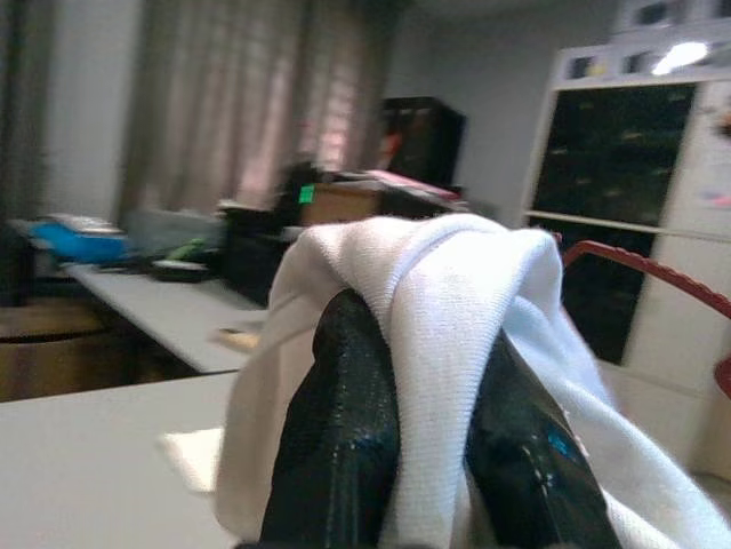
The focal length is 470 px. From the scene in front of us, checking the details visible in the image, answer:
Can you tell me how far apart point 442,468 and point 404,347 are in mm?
16

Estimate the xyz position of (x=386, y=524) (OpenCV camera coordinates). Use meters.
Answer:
(0.002, 0.031, 0.058)

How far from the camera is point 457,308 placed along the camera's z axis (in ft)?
0.212

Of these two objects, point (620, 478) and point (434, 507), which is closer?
point (434, 507)

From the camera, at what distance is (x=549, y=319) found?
10.0 cm

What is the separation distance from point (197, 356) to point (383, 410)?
801mm

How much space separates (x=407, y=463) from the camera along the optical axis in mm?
58

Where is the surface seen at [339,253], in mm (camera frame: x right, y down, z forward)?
(-6, -5, 93)

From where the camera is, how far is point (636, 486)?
84mm

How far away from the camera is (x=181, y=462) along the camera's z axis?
0.486 meters

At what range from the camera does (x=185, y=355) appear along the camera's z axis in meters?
0.786

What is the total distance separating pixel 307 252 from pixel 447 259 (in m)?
0.047

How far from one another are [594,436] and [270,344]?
0.262ft

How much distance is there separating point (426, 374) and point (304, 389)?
0.057ft

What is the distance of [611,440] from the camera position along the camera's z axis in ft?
0.293

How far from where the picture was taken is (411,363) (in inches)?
2.42

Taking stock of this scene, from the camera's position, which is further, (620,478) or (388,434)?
(620,478)

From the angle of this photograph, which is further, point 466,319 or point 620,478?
point 620,478

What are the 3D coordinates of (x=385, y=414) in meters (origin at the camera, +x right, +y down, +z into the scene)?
(0.002, 0.017, 0.059)

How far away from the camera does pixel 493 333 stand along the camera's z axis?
65 millimetres
